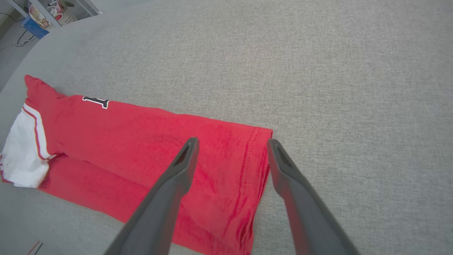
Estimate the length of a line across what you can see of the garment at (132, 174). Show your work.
Physical size ≈ 13.4 cm
Edges: (122, 221), (147, 107)
Apparent size = sqrt((147 - 122)^2 + (221 - 107)^2) = 117 px
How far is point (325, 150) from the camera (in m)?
0.161
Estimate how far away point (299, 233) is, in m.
0.063
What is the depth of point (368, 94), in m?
0.168
